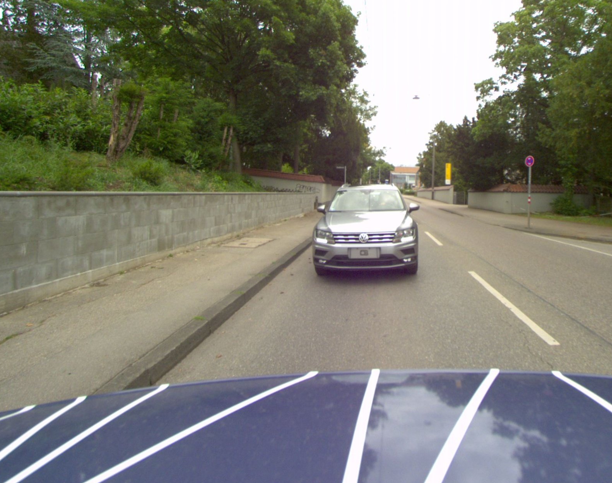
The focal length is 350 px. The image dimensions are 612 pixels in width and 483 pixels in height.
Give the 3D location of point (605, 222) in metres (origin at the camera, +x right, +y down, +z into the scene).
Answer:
(15.72, -0.83, 15.81)

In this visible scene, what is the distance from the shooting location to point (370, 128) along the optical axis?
120ft

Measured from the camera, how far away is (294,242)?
1029cm

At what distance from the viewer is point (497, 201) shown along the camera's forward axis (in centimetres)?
2250

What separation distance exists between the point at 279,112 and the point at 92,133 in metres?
10.8

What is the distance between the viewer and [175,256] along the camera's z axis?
7588 millimetres

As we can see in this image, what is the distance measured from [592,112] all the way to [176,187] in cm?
1443

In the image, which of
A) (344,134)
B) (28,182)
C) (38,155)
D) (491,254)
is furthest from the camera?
(344,134)

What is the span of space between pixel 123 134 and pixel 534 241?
1232 centimetres

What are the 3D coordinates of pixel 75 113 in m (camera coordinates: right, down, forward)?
(-5.65, -3.32, 9.90)

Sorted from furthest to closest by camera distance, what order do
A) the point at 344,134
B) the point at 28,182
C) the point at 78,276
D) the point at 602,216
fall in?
1. the point at 344,134
2. the point at 602,216
3. the point at 28,182
4. the point at 78,276

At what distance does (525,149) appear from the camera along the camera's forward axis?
22.3m

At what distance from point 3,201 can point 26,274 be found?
5.17ft

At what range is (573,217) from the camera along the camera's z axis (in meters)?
18.5

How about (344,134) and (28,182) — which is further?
(344,134)

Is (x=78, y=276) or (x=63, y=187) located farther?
(x=63, y=187)

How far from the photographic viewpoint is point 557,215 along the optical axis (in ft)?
63.9

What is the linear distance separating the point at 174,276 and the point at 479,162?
22473mm

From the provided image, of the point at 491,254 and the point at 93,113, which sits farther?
the point at 93,113

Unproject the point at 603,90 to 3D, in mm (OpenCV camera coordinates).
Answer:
(10856, -5413, 10428)

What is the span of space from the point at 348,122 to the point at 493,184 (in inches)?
479

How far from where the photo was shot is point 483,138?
70.3ft

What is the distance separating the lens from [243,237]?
36.1 ft
